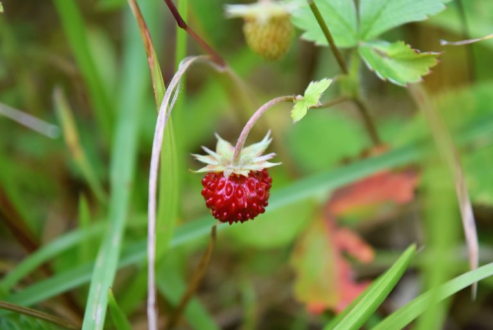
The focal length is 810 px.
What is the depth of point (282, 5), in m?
0.163
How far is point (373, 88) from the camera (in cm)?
25.8
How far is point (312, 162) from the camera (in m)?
0.228
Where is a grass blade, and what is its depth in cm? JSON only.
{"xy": [453, 169], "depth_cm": 16.8}
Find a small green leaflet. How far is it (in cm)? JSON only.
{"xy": [397, 61], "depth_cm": 15.4}
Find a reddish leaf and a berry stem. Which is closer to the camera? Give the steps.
Reddish leaf: pixel (335, 241), depth: about 19.9 cm
Berry stem: pixel (253, 123), depth: about 14.0 cm
Comparison: 14.0 < 19.9
Answer: berry stem
